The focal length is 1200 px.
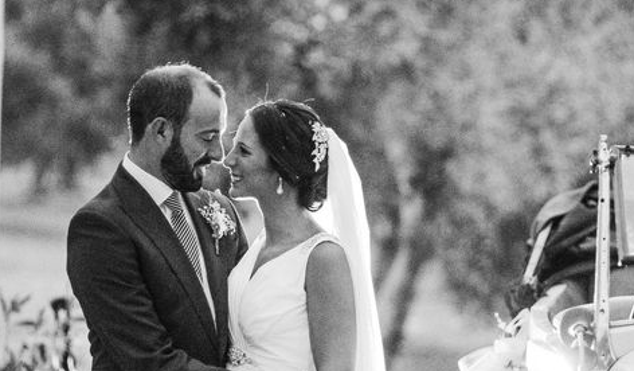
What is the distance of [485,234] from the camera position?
44.8ft

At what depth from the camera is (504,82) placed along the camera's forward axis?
1236cm

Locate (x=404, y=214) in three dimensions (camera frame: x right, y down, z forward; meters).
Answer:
(1.04, 0.34, 14.12)

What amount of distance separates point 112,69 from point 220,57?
5.72 feet

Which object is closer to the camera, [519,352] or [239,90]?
[519,352]

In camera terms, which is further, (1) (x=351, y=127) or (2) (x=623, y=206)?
(1) (x=351, y=127)

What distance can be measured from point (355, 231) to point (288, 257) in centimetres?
35

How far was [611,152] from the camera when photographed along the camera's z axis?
12.9ft

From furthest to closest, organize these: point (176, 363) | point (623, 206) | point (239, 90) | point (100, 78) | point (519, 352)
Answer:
point (100, 78) → point (239, 90) → point (519, 352) → point (623, 206) → point (176, 363)

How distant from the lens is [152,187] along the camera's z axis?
3.60 metres

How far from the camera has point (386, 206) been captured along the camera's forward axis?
43.9 ft

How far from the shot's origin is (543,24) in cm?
1250

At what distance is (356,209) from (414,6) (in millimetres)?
8410

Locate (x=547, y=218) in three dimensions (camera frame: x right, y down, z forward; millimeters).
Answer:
(1167, 167, 6028)

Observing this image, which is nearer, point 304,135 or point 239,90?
point 304,135

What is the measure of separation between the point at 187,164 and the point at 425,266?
11.9 metres

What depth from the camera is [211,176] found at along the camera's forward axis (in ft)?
35.1

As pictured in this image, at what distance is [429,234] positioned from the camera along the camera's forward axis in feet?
44.6

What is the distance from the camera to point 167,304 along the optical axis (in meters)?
3.45

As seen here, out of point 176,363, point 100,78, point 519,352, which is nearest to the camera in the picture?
point 176,363

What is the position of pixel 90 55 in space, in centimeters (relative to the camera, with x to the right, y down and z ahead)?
(-270, -155, 1465)

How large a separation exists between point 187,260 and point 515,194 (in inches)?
381

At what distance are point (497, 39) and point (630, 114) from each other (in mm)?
2321
